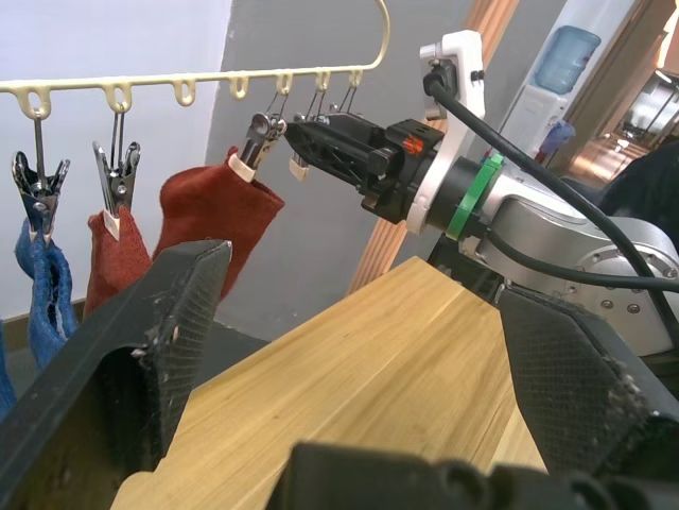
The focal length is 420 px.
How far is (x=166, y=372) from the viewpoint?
65 millimetres

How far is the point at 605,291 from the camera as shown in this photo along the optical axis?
8.16 inches

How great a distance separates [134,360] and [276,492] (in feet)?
0.094

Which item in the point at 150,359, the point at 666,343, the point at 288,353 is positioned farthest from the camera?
the point at 288,353

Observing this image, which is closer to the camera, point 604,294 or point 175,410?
point 175,410

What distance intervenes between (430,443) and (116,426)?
36.0cm

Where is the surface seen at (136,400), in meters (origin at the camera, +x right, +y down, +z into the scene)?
(-0.032, 0.022, 0.064)

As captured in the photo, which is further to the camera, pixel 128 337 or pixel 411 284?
pixel 411 284

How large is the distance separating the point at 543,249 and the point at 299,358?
11.44 inches

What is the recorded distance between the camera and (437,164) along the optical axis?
9.13 inches

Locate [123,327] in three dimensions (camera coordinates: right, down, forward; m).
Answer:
(-0.033, 0.011, 0.063)

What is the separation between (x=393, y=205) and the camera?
0.250 m

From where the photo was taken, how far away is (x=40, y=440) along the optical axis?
0.050 meters

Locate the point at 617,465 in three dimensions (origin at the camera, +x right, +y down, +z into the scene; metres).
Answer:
(0.043, 0.032, 0.063)

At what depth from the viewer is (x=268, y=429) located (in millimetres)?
361

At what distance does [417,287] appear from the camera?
1.933 feet

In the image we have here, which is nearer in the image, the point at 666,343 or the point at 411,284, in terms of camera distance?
the point at 666,343

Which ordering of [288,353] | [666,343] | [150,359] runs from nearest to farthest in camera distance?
[150,359]
[666,343]
[288,353]

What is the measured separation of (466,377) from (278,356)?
20.3 cm

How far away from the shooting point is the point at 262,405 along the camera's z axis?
15.06 inches

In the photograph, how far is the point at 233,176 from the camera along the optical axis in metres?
0.269

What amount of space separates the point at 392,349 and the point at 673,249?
0.999 feet
